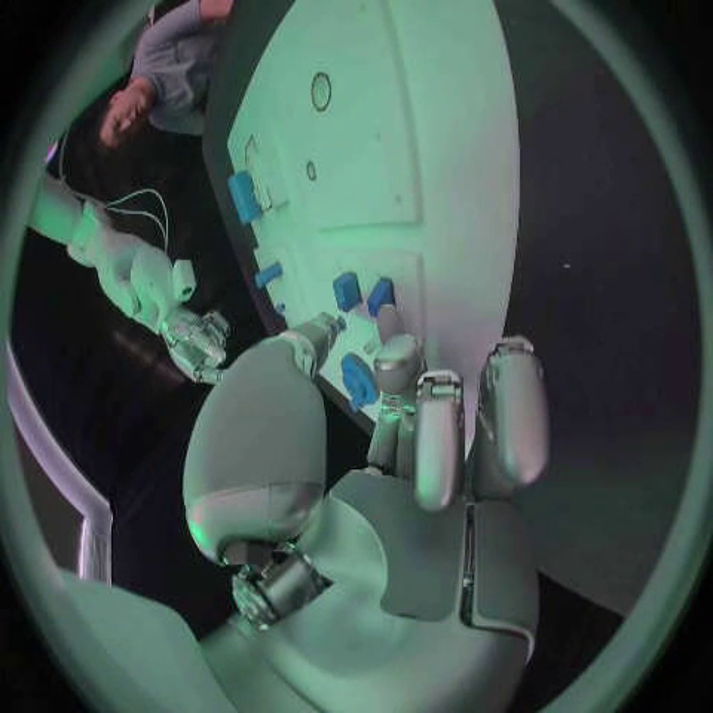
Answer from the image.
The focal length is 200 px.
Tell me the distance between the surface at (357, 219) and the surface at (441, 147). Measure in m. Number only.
0.068
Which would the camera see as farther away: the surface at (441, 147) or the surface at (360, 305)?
surface at (360, 305)
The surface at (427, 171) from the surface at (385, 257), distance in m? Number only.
0.053
